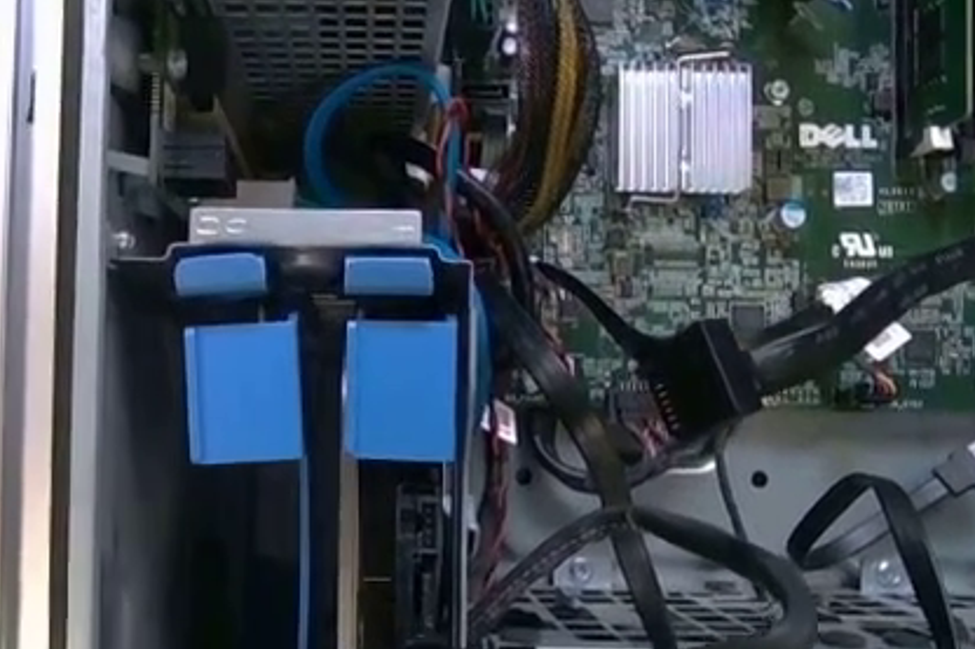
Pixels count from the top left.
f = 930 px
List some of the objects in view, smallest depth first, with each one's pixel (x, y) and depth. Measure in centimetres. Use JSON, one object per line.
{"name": "black cable", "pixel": [505, 228], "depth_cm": 23.3}
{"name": "blue cable", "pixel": [326, 193], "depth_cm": 24.0}
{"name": "silver heatsink", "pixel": [678, 127], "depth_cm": 30.2}
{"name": "black cable", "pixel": [633, 343], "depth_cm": 30.3}
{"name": "black cable", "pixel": [540, 427], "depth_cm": 30.8}

